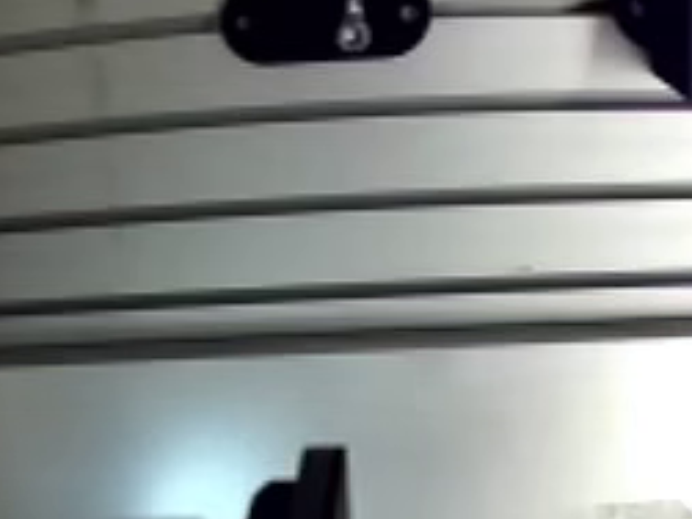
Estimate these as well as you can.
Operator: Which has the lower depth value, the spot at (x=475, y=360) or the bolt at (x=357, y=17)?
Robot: The bolt at (x=357, y=17).
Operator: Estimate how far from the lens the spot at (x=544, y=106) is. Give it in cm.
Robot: 54.4 centimeters.
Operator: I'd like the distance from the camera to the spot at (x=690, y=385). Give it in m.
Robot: 0.578 meters.
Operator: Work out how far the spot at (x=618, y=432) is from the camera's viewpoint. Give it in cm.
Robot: 58.9 centimeters.
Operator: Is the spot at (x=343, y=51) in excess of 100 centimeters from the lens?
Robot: Nope.
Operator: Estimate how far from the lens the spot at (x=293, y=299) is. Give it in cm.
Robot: 58.4 centimeters.
